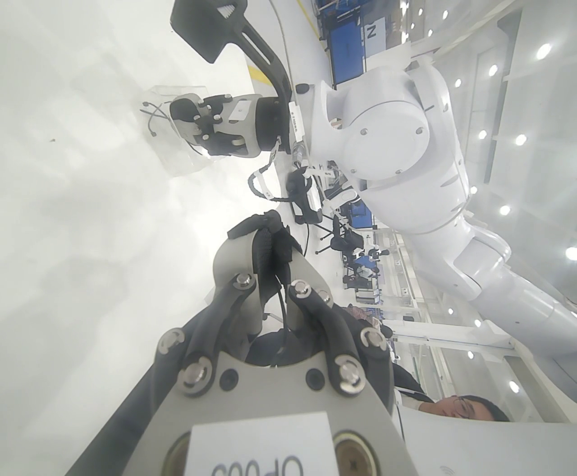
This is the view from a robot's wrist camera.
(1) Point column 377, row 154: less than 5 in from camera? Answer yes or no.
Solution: no
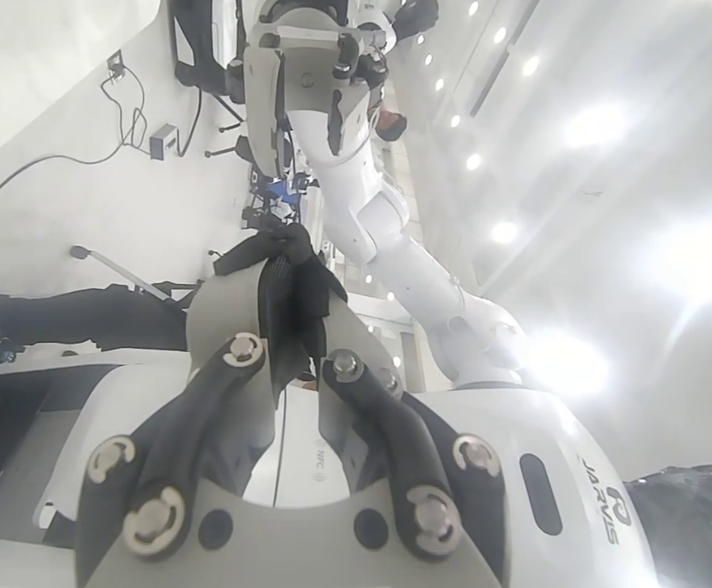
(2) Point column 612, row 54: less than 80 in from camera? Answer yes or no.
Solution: no
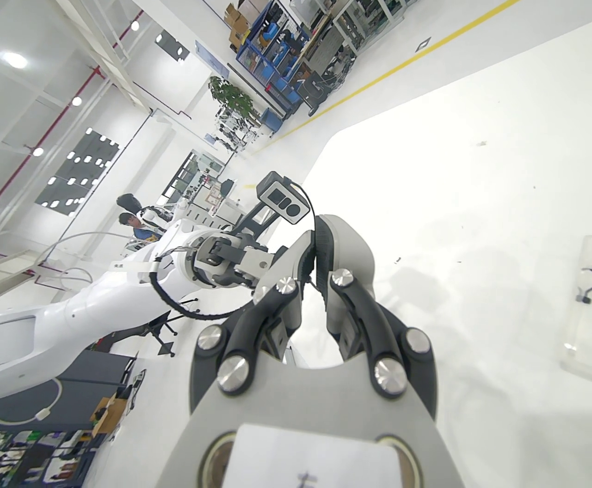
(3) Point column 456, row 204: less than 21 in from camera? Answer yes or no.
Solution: yes
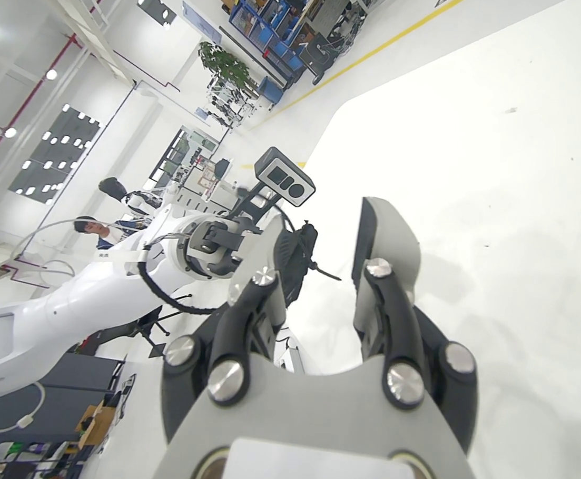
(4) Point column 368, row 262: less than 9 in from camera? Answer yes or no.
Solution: yes
